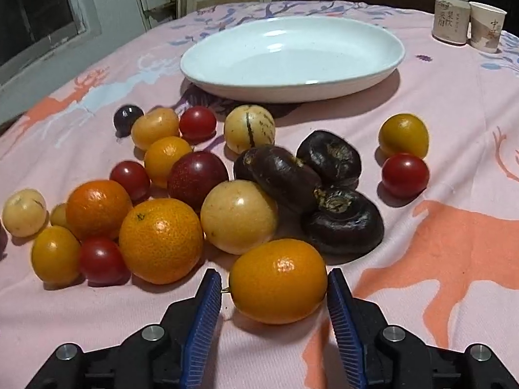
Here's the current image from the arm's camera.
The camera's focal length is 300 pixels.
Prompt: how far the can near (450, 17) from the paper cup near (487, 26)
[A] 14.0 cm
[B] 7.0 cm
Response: B

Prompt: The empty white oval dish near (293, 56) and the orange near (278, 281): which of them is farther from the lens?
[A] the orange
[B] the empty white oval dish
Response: B

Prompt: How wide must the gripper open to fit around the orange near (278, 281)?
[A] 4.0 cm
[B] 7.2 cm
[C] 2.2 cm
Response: A

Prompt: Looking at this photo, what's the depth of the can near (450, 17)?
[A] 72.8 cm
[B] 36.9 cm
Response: B

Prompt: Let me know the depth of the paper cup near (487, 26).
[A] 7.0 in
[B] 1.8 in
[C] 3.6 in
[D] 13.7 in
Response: D

